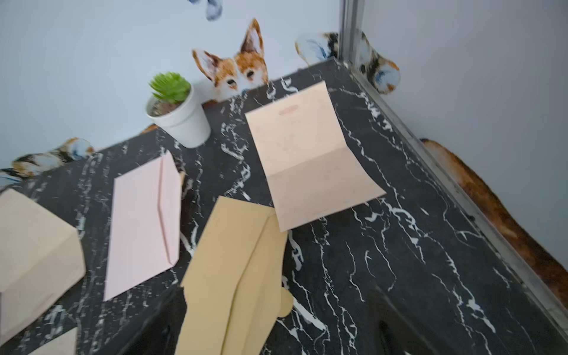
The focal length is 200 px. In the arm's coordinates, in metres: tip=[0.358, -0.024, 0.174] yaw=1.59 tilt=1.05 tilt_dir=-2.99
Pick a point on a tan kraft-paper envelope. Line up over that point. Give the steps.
Tan kraft-paper envelope: at (318, 179)
Going straight down, the gripper lands at: (309, 308)
Gap right in the image ≈ 0.027 m
Gap up in the image ≈ 0.158 m
Image right, in the arm's axes = (cos(yaw), sin(yaw)) = (cos(1.59), sin(1.59)) = (-0.019, 1.000)
Image up, in the arm's axes = (-sin(yaw), cos(yaw)) = (-1.000, -0.019)
Move = gap right · image right + gap up · image up = 0.027 · (-0.019, 1.000) + 0.158 · (-1.000, -0.019) = (-0.159, 0.024) m
Goal = tip + move = (0.358, -0.024) + (-0.159, 0.024) = (0.199, 0.000) m
Length of the move = √((-0.159)² + 0.024²) = 0.161 m
Lined up to begin with (within 0.02 m)? 0.161 ≥ 0.02, so no
